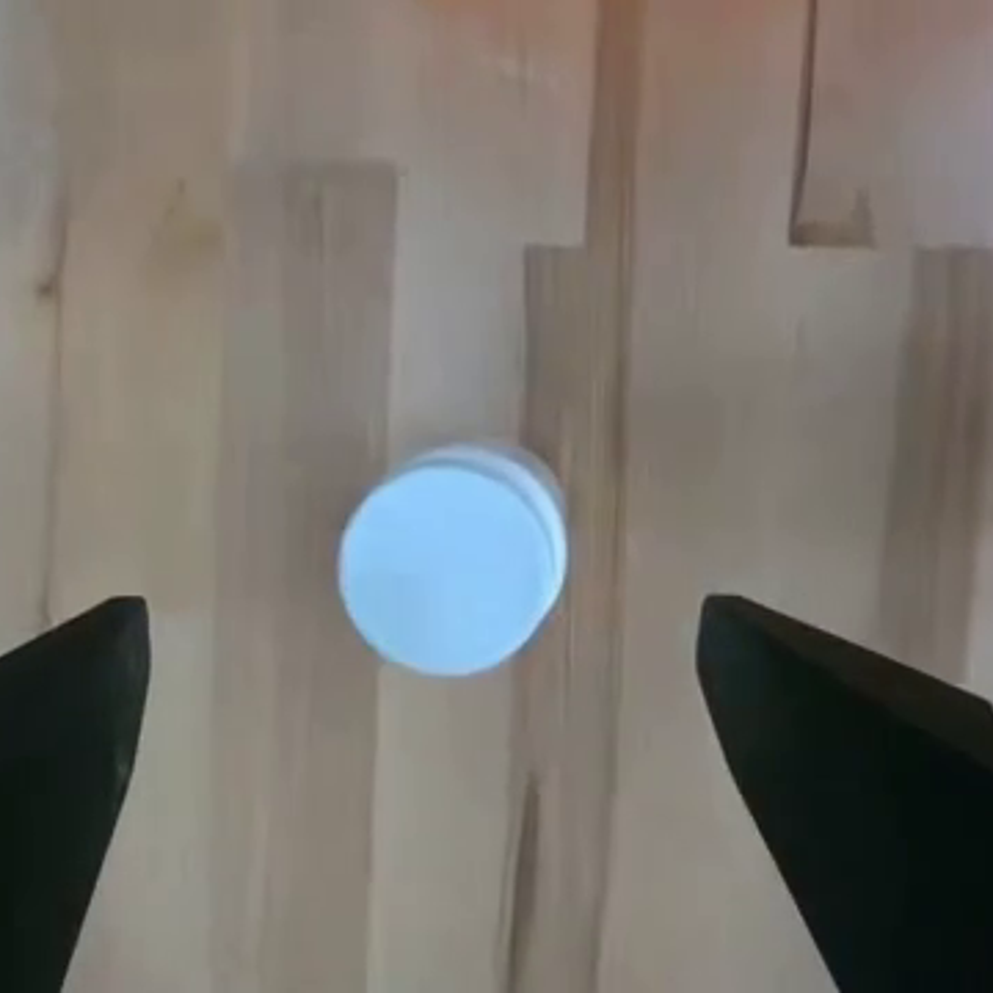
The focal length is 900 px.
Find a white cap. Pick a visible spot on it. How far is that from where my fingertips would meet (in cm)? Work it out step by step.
Where the fingertips would meet: at (451, 646), depth ≈ 10.9 cm
White cap: at (456, 539), depth ≈ 14.9 cm
Forward = object depth − fingertip depth = 14.9 − 10.9 = 4.0 cm
Right of the fingertips ≈ 0.5 cm
Down from the fingertips ≈ -1.1 cm
Total distance = √(forward² + right² + down²) = √(4.0² + 0.5² + (-1.1)²) = 4.2 cm
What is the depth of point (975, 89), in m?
0.18
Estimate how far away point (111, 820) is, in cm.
9.3
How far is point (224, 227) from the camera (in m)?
0.22
